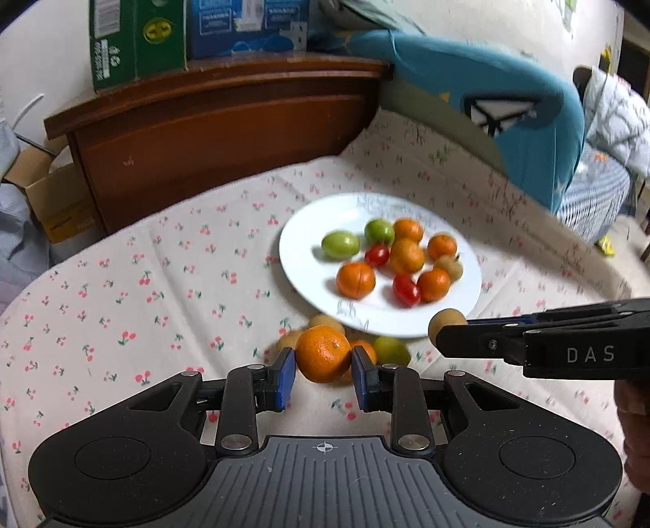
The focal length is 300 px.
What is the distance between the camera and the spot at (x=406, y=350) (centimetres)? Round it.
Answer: ~21 cm
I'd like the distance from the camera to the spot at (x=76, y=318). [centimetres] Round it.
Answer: ~22 cm
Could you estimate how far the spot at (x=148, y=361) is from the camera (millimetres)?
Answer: ~202 mm
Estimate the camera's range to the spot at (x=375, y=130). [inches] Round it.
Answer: ~17 in
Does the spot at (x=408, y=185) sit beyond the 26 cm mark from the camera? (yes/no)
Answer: Yes
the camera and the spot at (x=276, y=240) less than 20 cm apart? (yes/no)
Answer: No
